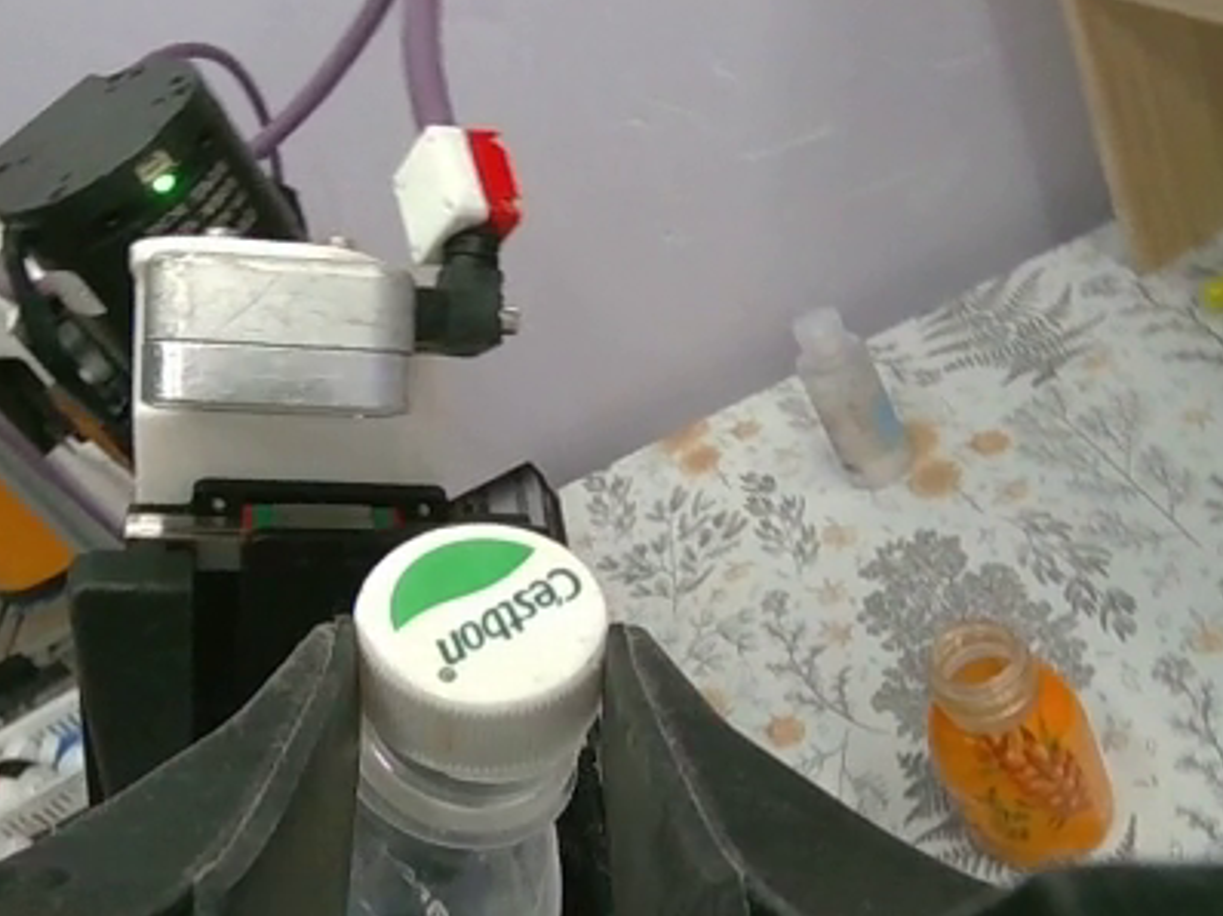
If this image were shown on a transparent display and viewed from its front, is the green-and-white cap @ (480, 619) to the left or right of the slim orange-labelled bottle @ (1012, 742)? Return JSON. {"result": "left"}
Approaching the slim orange-labelled bottle @ (1012, 742) to sweep it over to the green-and-white cap @ (480, 619): come at it from the right or left, in camera terms? Return JSON. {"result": "right"}
If the green-and-white cap @ (480, 619) were picked up and set down right beside the slim orange-labelled bottle @ (1012, 742), would it have moved mostly away from the camera or toward the camera? Return JSON. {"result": "away from the camera"}
